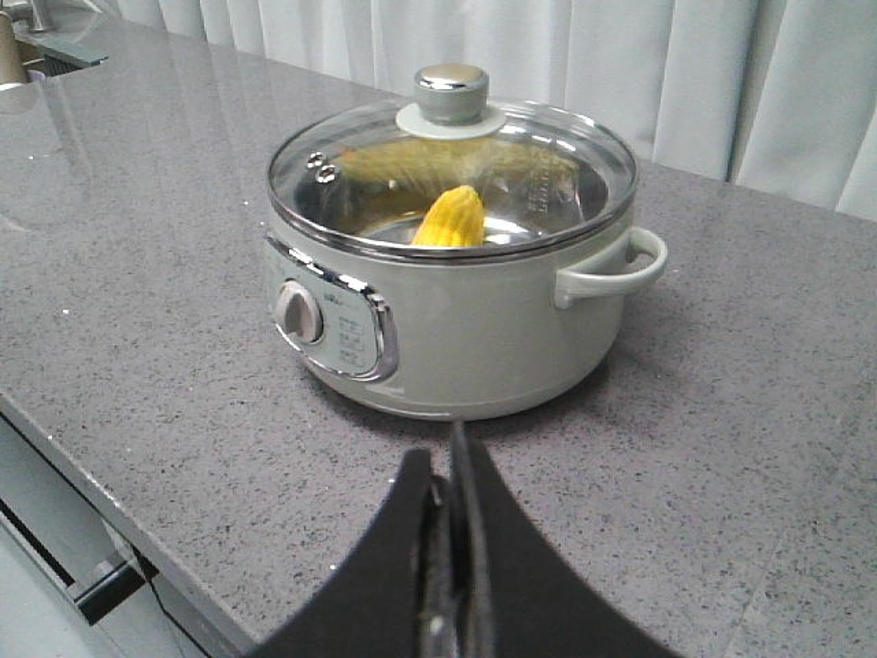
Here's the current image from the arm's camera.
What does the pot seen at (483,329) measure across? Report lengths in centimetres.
Approximately 24.8 centimetres.
